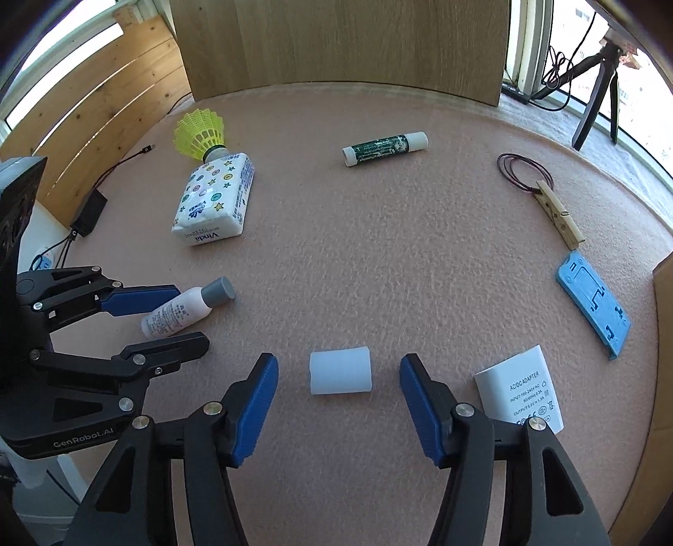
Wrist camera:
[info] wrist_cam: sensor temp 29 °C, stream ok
Give the depth of point x=366, y=356 relative to the camera. Answer in inches. -> 4.7 inches
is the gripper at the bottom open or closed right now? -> it's open, with its two fingers spread apart.
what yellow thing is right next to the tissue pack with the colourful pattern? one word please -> shuttlecock
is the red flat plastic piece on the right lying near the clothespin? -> there's a flat plastic piece near the clothespin, but it's blue, not red.
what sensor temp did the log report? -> 29 °c
distance camera point x=248, y=343
Answer in inches. -> 5.6 inches
Which lies at the greater depth: the bottle at pixel x=181, y=313 or the white adapter at pixel x=520, y=391? -> the bottle
